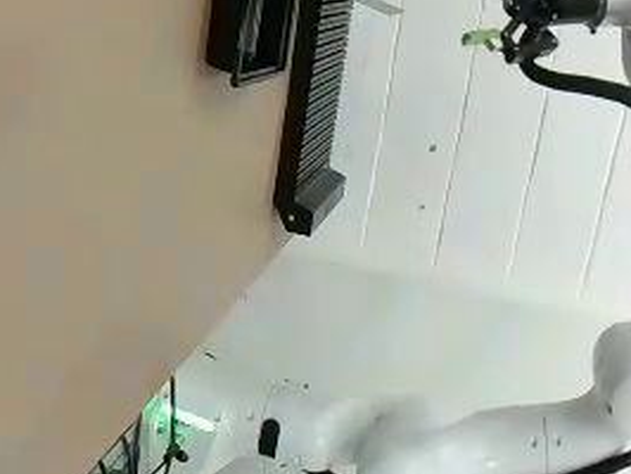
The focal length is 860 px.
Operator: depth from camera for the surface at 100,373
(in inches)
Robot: 21.8
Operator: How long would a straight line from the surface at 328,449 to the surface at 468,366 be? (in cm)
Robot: 112.8
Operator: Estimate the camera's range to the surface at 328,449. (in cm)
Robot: 109.4
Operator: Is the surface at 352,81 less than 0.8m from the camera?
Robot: no
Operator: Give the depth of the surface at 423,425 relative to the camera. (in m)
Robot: 1.078
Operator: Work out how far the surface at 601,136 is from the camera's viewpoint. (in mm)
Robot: 1963
